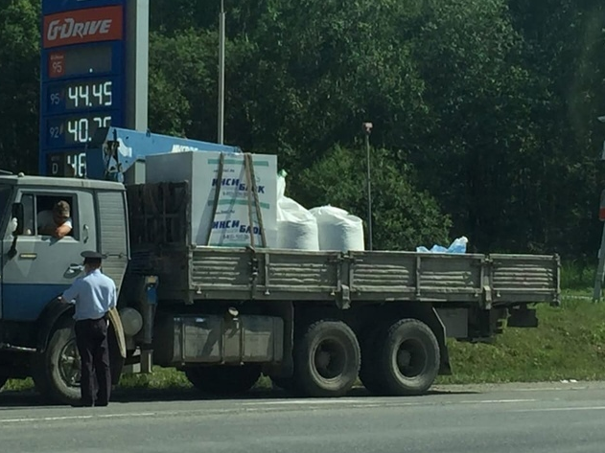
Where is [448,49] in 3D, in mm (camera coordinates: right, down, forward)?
(6813, -8283, 73491)

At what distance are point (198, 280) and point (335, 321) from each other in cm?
231

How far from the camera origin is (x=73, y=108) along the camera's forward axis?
22864 mm

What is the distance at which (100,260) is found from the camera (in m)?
16.1

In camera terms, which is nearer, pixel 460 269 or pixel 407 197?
pixel 460 269

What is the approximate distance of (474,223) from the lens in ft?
240

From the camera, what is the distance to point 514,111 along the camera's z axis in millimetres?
71643

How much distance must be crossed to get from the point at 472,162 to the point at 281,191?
2117 inches

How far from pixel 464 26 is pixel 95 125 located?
53.5m

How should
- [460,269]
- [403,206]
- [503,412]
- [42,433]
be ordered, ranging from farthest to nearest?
[403,206]
[460,269]
[503,412]
[42,433]

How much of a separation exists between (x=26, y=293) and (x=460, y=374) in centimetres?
1121

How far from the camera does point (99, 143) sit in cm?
2209

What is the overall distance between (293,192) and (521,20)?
68.4 ft

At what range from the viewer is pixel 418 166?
71228 mm

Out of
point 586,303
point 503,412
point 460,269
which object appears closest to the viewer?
point 503,412

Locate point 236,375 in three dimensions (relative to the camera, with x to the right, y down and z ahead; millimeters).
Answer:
(-842, 1896, 20183)

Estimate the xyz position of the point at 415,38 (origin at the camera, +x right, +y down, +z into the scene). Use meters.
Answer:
(5.51, -9.14, 76.49)

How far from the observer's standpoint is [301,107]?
68.1m

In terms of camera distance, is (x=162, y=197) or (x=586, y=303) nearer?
(x=162, y=197)

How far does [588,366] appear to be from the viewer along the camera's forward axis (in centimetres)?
2902

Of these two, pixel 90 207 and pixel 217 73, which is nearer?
pixel 90 207

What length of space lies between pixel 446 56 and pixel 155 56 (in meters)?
14.3

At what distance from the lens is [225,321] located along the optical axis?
18304mm
